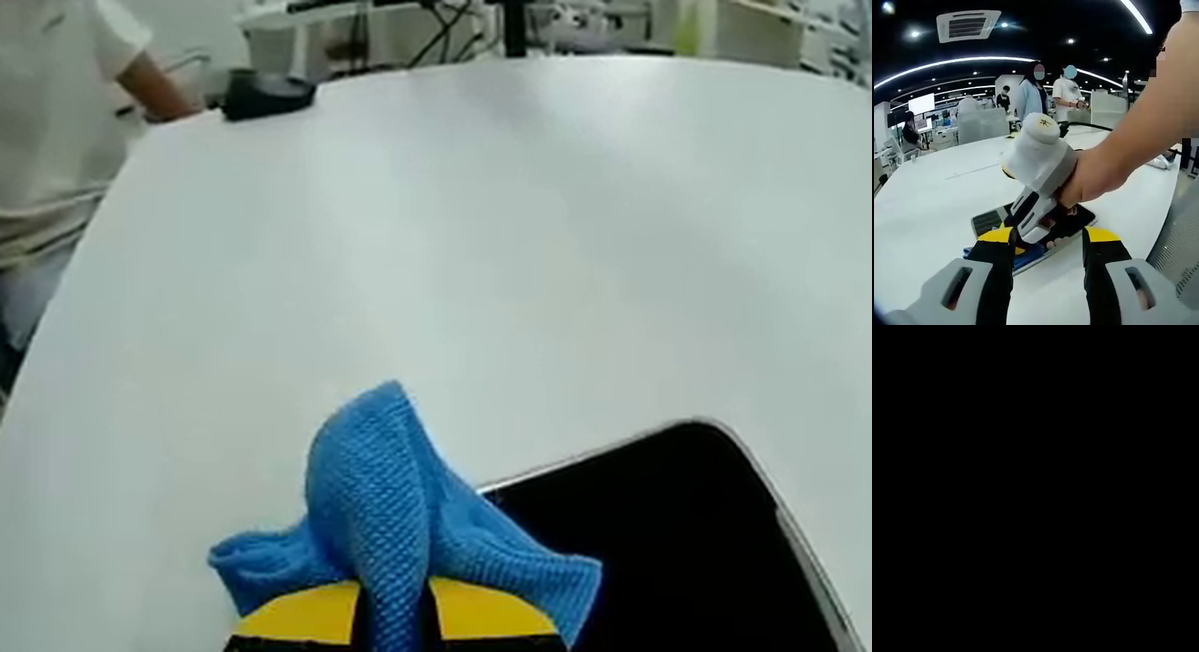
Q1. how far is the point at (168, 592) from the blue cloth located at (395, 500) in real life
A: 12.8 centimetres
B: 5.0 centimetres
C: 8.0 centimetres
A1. C: 8.0 centimetres

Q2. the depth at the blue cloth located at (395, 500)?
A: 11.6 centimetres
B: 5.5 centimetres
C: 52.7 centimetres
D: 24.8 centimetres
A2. A: 11.6 centimetres

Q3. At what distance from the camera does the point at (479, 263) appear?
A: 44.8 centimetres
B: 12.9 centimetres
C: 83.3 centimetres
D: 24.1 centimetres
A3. D: 24.1 centimetres

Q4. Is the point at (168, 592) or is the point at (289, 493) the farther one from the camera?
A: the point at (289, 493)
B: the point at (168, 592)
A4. A: the point at (289, 493)

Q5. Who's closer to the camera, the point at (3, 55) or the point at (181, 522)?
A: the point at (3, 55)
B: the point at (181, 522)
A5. B: the point at (181, 522)

